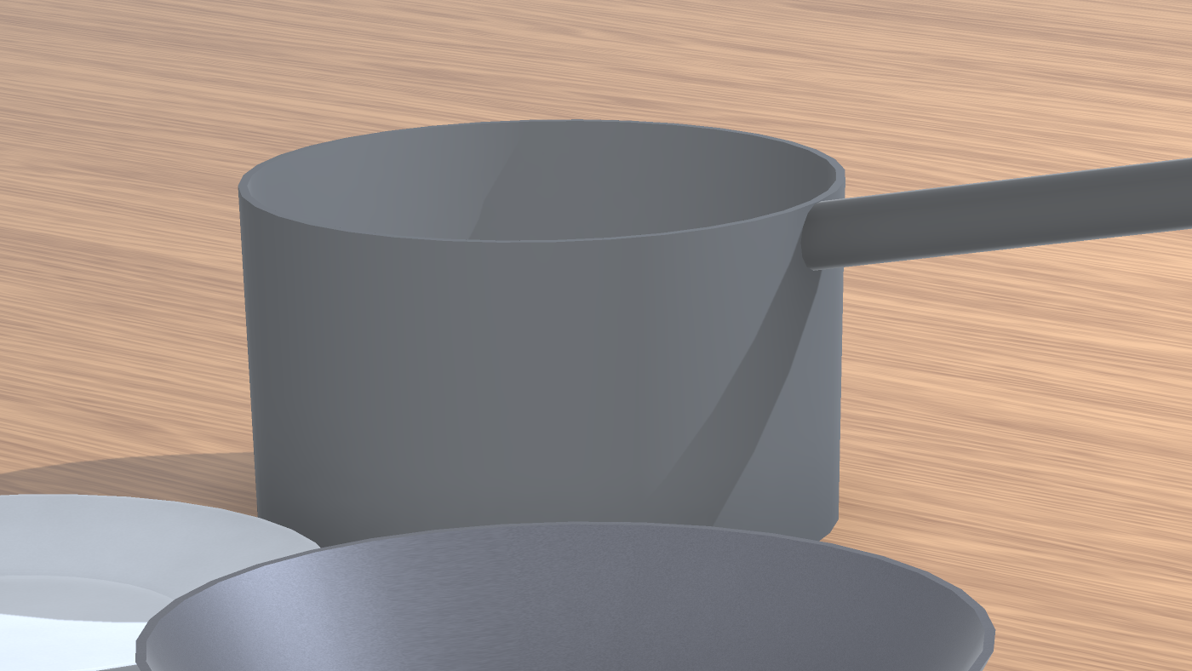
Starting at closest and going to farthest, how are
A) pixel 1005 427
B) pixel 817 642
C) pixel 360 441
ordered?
1. pixel 817 642
2. pixel 360 441
3. pixel 1005 427

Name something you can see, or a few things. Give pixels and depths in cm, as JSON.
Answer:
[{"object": "pot", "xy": [589, 328], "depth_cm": 168.3}]

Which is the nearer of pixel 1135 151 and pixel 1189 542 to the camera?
pixel 1189 542

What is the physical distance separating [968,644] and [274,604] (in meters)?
0.209

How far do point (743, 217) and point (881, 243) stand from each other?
0.465 ft

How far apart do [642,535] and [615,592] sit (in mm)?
19

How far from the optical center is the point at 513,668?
1.602 metres

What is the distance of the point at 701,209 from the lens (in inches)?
73.07

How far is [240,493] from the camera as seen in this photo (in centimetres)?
183.3

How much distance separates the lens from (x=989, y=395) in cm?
194.9

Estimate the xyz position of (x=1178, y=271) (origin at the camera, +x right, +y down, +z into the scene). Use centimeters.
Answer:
(23.2, -2.6, 214.2)

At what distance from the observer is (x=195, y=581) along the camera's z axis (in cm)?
169.9

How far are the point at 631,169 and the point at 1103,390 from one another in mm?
208

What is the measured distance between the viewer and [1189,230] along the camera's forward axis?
7.271 ft

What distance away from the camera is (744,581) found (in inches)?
62.93

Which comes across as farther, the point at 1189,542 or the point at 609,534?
the point at 1189,542

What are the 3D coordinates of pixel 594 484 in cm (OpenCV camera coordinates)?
(0.0, 4.7, 169.7)

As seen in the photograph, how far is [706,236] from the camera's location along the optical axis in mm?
1690
